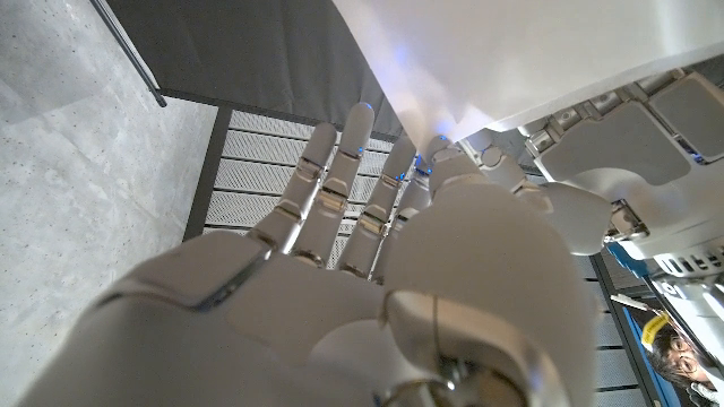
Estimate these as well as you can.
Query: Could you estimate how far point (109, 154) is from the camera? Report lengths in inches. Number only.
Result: 28.9
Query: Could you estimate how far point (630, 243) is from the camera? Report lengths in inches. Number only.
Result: 6.6
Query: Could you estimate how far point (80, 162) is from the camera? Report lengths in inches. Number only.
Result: 25.6
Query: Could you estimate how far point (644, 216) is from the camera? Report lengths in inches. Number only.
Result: 6.3
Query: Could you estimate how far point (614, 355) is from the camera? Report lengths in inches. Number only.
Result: 67.6
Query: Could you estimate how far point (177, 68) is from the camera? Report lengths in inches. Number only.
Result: 26.8
